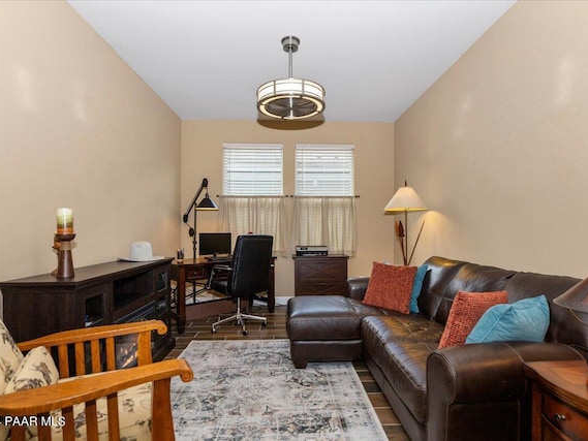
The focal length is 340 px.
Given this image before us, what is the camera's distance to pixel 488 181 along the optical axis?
9.18ft

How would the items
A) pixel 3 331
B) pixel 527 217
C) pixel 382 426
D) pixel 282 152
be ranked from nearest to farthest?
pixel 3 331 < pixel 382 426 < pixel 527 217 < pixel 282 152

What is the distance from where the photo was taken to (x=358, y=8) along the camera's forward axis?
248 cm

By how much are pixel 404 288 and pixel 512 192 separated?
1135 mm

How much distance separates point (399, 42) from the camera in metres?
2.95

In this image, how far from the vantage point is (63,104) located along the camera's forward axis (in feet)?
7.74

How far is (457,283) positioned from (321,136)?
323cm

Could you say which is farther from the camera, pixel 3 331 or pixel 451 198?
pixel 451 198

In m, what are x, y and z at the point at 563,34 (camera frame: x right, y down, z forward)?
(1.62, -1.12, 2.03)

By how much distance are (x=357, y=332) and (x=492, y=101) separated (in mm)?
2143

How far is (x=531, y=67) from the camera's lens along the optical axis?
7.51 feet

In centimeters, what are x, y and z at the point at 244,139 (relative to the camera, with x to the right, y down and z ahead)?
(-75, -122, 511)

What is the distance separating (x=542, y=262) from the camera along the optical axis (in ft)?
7.34

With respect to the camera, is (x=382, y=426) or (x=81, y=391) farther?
(x=382, y=426)

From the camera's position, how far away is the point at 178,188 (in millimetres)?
4939

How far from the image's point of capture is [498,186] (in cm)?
267

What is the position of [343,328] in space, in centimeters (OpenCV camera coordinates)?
(40, 87, 271)

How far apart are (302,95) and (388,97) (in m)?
2.18

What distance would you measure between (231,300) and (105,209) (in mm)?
2233

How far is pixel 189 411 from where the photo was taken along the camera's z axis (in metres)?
2.13

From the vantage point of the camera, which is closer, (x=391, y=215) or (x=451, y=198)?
(x=451, y=198)

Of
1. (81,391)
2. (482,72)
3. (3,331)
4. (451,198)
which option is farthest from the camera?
(451,198)

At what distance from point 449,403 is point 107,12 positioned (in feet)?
10.8
